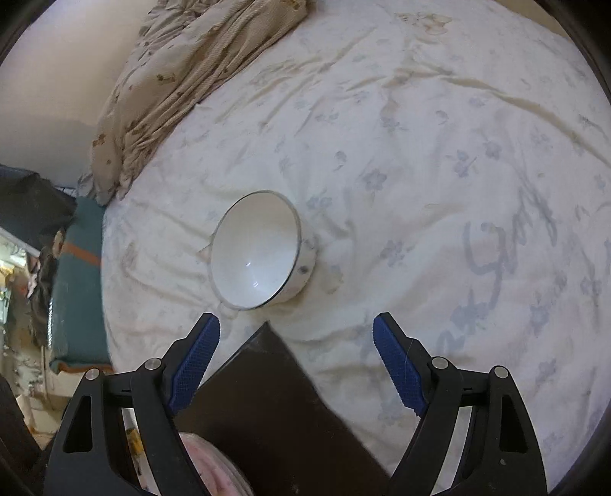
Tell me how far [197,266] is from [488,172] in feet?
1.302

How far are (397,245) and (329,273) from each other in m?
0.068

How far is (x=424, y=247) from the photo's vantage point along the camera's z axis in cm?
17.3

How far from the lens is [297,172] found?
0.268 m

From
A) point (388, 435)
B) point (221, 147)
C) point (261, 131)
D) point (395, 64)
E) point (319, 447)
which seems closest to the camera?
point (388, 435)

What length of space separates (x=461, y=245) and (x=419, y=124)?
5.44 inches

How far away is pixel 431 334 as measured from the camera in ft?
0.483

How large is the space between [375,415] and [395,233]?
160 mm

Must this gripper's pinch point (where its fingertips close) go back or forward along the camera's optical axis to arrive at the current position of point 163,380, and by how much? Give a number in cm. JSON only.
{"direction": "back", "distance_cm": 6.5}

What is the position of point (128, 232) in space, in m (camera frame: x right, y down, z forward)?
(-0.525, -0.067, 0.597)

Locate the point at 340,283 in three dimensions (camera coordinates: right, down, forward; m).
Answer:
(0.040, 0.027, 0.209)

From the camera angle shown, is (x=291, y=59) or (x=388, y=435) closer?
(x=388, y=435)

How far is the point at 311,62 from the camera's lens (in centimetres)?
32.7

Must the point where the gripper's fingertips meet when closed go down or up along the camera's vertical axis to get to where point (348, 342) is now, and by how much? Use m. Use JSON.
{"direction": "down", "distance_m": 0.036}

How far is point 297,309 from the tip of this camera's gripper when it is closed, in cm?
10.2

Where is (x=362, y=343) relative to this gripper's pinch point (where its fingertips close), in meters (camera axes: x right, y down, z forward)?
(0.052, 0.035, 0.045)

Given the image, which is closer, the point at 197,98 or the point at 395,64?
the point at 395,64

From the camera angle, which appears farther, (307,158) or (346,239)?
(307,158)

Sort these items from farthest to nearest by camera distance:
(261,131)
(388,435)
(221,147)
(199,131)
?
1. (199,131)
2. (221,147)
3. (261,131)
4. (388,435)

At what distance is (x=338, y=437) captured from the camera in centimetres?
18.1

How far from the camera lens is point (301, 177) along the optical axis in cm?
26.2

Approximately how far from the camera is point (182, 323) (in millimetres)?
345

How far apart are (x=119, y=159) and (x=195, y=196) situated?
0.766 m

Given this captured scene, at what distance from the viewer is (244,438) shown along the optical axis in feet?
0.761

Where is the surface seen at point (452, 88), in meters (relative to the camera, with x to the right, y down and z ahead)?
(0.191, -0.203, 0.184)

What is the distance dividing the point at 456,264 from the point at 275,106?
13.85 inches

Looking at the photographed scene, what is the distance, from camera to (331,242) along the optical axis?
0.732ft
